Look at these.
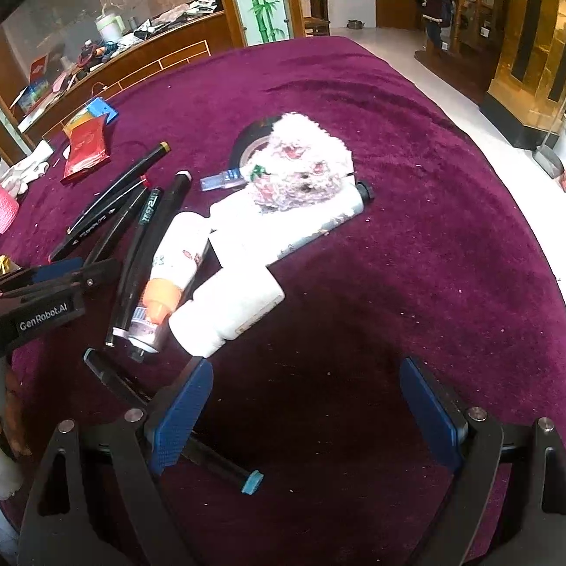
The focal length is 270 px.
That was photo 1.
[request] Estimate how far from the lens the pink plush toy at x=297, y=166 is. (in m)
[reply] 0.121 m.
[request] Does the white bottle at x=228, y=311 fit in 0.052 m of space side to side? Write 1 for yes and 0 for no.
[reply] 1
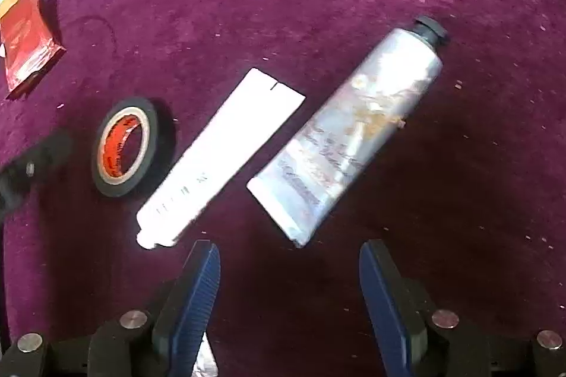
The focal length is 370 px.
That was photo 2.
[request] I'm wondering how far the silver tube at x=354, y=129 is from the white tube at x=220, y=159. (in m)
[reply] 0.065 m.
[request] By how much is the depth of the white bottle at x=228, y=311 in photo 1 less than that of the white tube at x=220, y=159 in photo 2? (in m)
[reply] 0.040 m.
